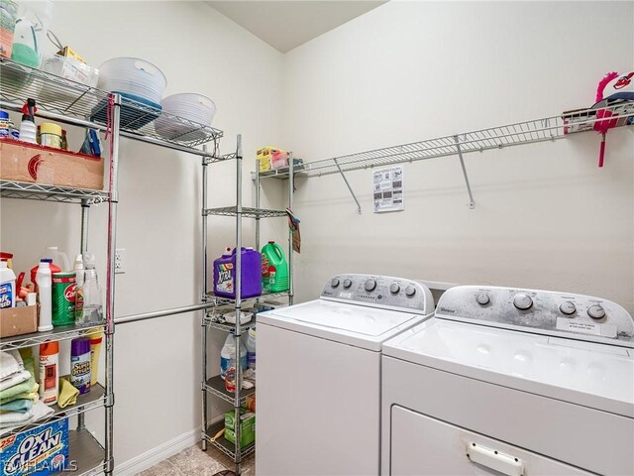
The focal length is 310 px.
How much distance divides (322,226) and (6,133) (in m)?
1.72

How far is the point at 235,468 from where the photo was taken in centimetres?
176

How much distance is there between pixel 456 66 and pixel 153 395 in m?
2.55

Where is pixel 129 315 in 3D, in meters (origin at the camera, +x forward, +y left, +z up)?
(1.71, 1.02, -0.42)

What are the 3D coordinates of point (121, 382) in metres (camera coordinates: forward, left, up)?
(1.68, 1.05, -0.78)

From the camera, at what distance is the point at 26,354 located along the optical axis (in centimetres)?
126

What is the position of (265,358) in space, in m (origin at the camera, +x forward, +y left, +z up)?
(1.42, 0.23, -0.55)

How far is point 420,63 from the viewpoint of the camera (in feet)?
6.19

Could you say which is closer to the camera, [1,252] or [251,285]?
[1,252]

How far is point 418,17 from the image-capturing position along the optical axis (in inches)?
74.7

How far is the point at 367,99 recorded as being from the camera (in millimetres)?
2123

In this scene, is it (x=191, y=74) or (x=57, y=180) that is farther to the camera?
(x=191, y=74)

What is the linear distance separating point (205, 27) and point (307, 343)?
6.98 ft

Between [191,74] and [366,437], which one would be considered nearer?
[366,437]

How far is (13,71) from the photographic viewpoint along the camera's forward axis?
1.13m

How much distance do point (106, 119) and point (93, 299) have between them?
0.85 metres

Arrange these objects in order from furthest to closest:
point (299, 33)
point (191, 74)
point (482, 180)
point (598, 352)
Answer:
point (299, 33)
point (191, 74)
point (482, 180)
point (598, 352)

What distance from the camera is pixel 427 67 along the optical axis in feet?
6.10

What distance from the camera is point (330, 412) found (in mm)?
1180

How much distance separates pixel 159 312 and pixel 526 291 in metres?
1.84

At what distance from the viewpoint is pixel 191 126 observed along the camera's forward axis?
5.50 feet

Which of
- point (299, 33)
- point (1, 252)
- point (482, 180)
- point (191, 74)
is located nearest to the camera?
point (1, 252)

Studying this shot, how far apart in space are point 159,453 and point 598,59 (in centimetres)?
300
